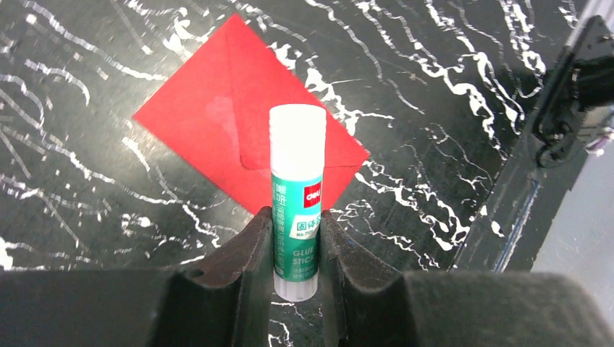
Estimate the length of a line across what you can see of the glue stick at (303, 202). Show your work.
Real size ≈ 1.8 cm
Edge pixels: (273, 202), (321, 202)
Apparent size = 321 - 273 = 48 px
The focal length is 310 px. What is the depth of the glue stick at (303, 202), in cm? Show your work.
Distance = focal length * real size / apparent size = 310 * 1.8 / 48 = 11.6 cm
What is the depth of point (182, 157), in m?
0.229
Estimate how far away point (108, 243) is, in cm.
21.4
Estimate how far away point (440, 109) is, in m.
0.325
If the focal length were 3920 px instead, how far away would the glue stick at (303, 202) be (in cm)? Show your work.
Distance = focal length * real size / apparent size = 3920 * 1.8 / 48 = 147.0 cm
